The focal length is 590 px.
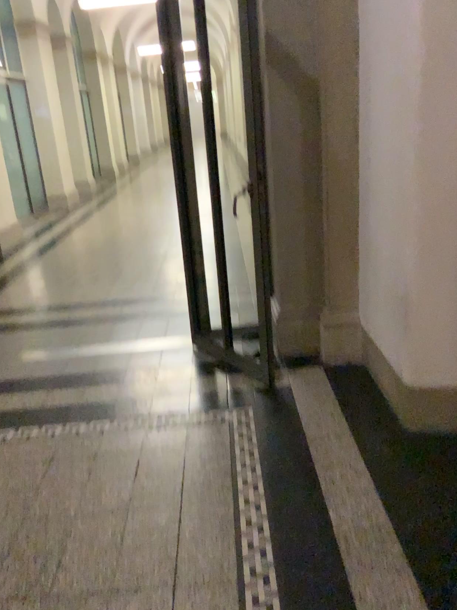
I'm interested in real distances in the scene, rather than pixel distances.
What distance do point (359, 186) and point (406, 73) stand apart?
34.6 inches

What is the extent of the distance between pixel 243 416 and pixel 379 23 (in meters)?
1.82

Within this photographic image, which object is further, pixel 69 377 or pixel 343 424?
pixel 69 377

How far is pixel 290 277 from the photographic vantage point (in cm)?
351

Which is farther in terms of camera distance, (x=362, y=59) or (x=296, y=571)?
(x=362, y=59)

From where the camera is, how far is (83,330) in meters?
4.07

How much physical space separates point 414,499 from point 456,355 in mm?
650

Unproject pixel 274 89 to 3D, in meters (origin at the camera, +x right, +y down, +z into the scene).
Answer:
(0.23, -1.11, 3.08)

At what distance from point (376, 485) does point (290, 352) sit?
130 cm

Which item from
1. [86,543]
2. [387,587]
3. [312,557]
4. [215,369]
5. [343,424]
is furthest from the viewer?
[215,369]

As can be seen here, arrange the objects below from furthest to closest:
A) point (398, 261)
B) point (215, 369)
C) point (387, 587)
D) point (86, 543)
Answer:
point (215, 369)
point (398, 261)
point (86, 543)
point (387, 587)

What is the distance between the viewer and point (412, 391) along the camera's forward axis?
8.67 feet

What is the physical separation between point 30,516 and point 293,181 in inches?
83.8

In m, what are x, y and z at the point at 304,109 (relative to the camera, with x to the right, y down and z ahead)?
(0.39, -1.00, 3.05)

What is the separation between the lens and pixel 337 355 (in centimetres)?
335

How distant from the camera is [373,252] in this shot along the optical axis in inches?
115

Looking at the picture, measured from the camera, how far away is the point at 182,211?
3.65 metres

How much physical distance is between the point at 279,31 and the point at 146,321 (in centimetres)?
205

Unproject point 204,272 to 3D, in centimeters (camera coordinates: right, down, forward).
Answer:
(-14, -20, 353)

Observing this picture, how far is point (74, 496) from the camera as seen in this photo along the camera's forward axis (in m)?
2.30

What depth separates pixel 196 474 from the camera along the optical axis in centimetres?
239

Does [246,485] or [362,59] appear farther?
[362,59]

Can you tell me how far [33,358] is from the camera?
12.1 feet
